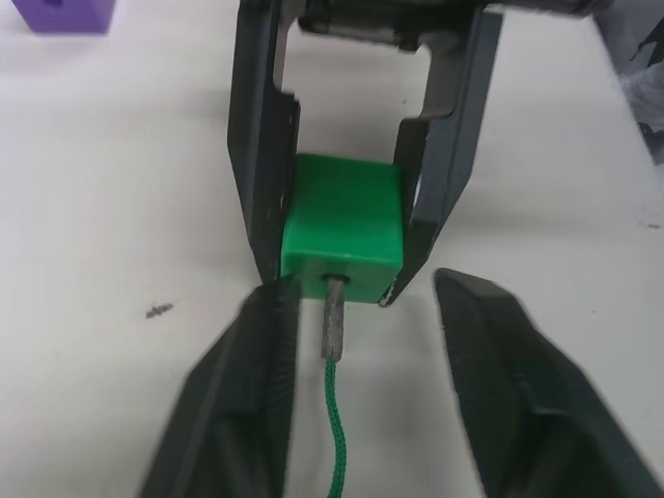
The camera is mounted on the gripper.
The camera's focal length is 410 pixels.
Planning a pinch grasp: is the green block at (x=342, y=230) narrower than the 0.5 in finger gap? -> no
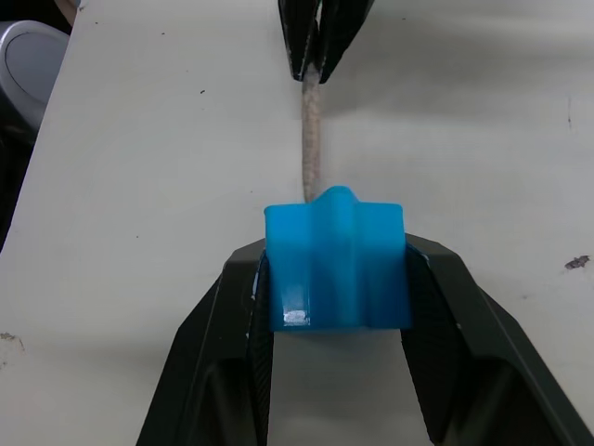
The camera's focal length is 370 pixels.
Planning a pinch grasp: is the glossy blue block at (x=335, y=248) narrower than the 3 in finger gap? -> yes
